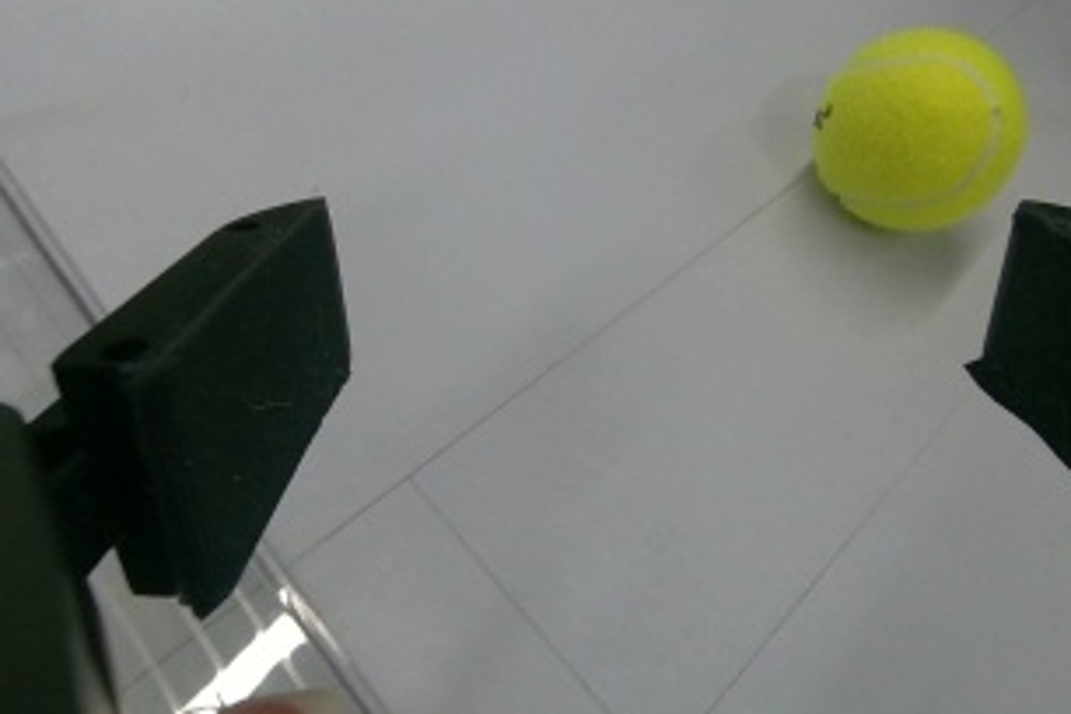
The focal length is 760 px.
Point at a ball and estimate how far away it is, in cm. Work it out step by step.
Position in the image: (925, 124)
Opposite edges: (848, 57), (989, 198)
Span in the image = √((989 - 848)² + (198 - 57)²) = 199 px
Physical span ≈ 6.4 cm
Distance from the camera = focal length × physical span / span in the image = 760 × 6.4 / 199 = 24.4 cm
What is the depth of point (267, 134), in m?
0.248
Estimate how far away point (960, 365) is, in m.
0.249
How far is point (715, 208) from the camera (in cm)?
26.6
